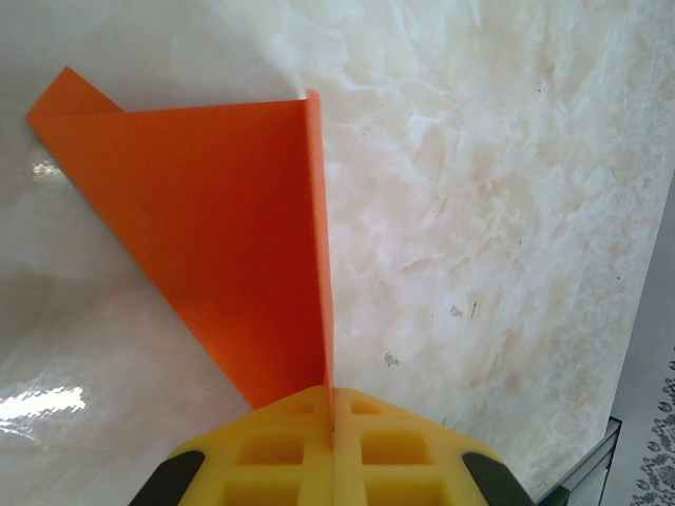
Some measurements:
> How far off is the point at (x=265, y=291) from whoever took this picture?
The point at (x=265, y=291) appears at a camera distance of 0.132 m.
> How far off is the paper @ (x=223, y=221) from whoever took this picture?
The paper @ (x=223, y=221) appears at a camera distance of 0.120 m.
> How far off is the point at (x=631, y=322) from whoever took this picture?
The point at (x=631, y=322) appears at a camera distance of 0.510 m.
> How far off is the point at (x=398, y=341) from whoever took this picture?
The point at (x=398, y=341) appears at a camera distance of 0.199 m.
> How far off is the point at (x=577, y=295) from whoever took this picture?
The point at (x=577, y=295) appears at a camera distance of 0.356 m.
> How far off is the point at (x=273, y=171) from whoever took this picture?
The point at (x=273, y=171) appears at a camera distance of 0.124 m.
